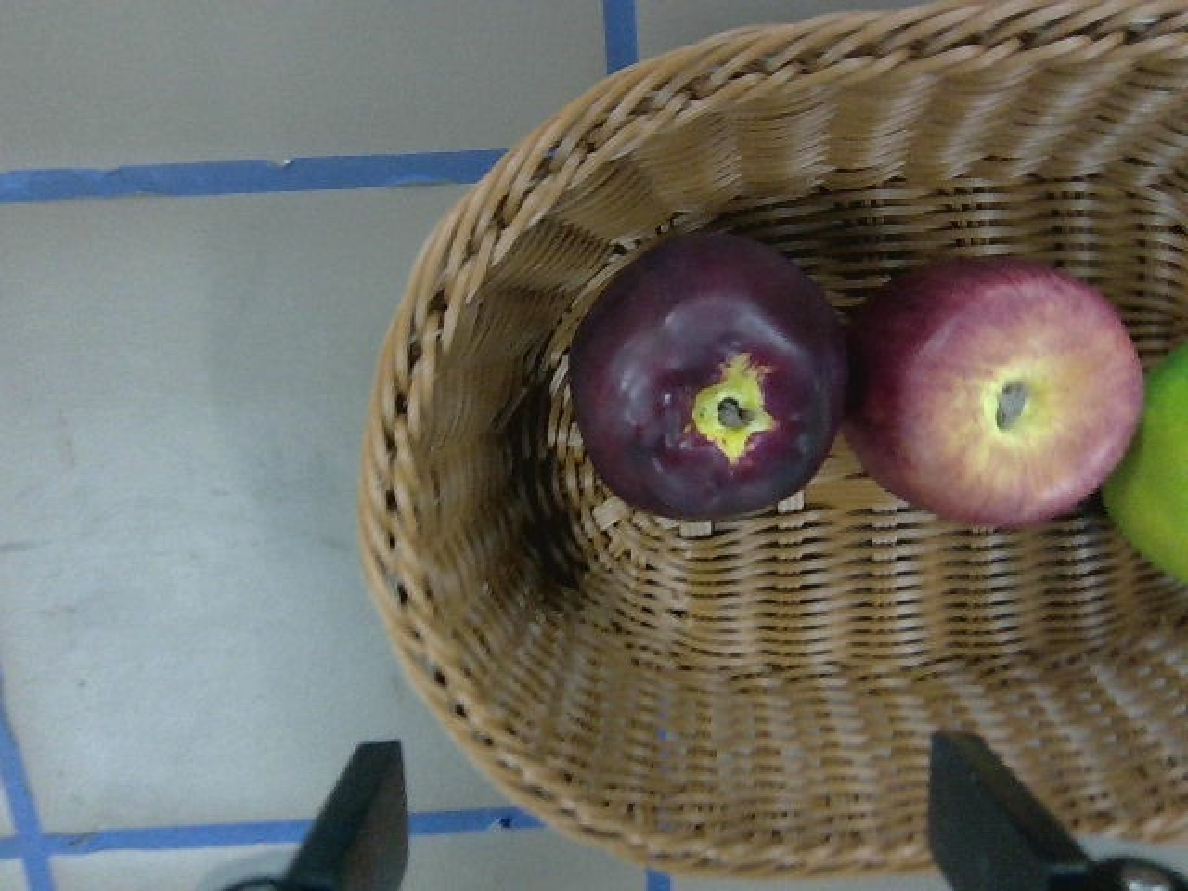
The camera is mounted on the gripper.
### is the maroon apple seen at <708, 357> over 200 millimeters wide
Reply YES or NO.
NO

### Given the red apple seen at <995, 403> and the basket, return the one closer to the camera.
The red apple

